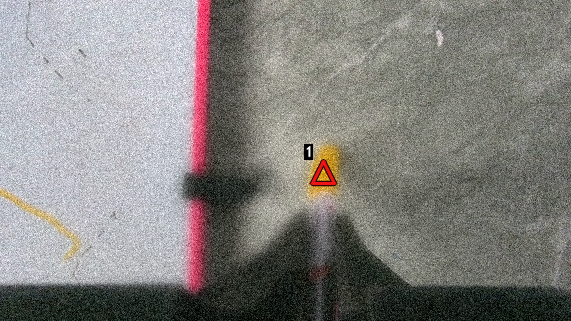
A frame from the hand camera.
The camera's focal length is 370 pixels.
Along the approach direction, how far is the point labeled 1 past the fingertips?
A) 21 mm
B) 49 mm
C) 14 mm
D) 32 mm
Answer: D
